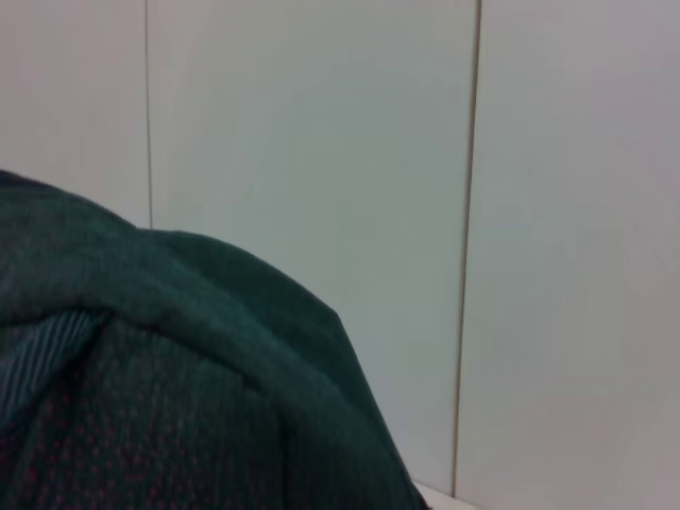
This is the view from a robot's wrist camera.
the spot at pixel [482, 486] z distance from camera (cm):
42.7
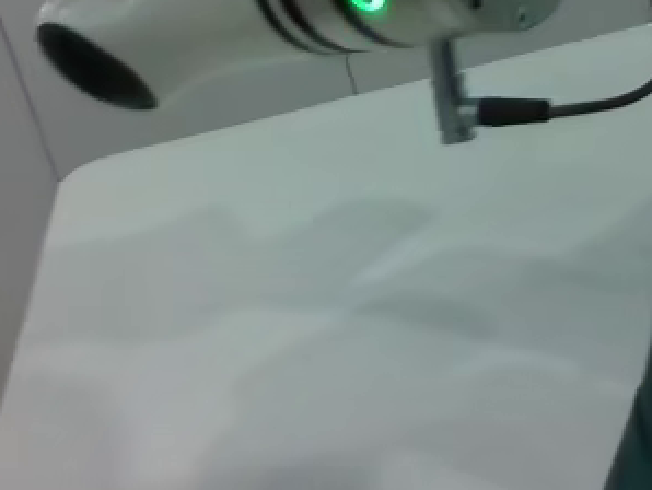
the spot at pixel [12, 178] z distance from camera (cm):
184.6
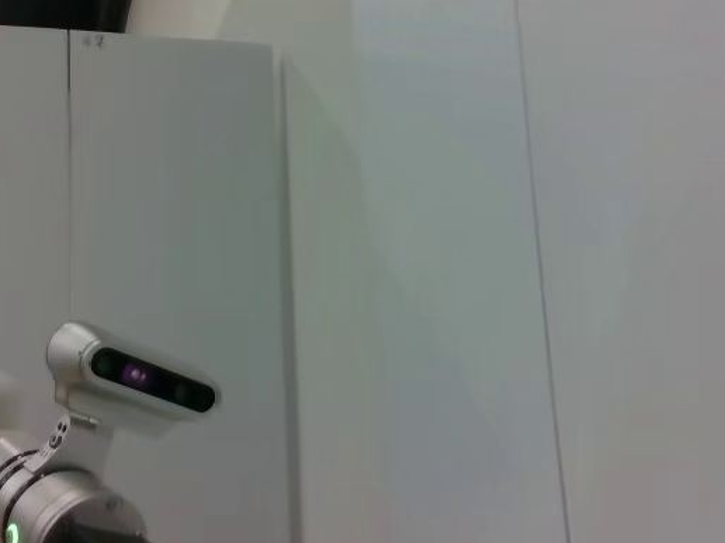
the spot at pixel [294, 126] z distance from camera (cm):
130.1
